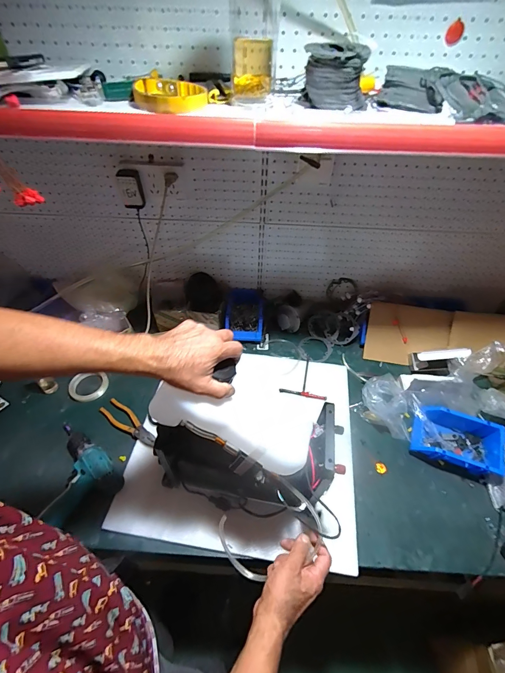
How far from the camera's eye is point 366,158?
2.473 ft

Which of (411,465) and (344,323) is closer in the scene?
(411,465)

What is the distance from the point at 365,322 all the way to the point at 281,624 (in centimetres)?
76.8

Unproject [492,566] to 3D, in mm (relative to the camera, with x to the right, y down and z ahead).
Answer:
(479, 459, 627)

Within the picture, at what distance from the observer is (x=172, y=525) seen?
67.3 cm

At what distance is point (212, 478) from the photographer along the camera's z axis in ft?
2.126

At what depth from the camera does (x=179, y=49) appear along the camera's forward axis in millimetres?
626

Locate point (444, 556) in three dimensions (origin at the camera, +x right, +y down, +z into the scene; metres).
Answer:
(0.392, 0.450, 0.642)

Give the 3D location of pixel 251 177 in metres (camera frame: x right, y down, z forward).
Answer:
(-0.002, -0.407, 0.803)

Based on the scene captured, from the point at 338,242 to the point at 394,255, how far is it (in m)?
0.179

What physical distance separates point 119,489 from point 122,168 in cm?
74.8

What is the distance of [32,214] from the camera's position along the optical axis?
0.863 meters

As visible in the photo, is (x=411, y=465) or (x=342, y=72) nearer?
(x=342, y=72)

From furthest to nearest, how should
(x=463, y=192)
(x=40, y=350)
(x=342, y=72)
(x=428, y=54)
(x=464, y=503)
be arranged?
1. (x=463, y=192)
2. (x=464, y=503)
3. (x=428, y=54)
4. (x=342, y=72)
5. (x=40, y=350)

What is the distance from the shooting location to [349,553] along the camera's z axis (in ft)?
2.079

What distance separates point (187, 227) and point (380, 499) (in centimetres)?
85.7

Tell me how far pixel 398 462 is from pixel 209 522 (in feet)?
1.538

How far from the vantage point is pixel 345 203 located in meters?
0.844

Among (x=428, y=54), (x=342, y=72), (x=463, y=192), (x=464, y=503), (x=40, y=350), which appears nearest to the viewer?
(x=40, y=350)

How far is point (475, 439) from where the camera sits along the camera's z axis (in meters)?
0.792

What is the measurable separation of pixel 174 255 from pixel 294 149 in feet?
1.913

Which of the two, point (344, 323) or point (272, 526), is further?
point (344, 323)

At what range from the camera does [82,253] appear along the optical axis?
981mm
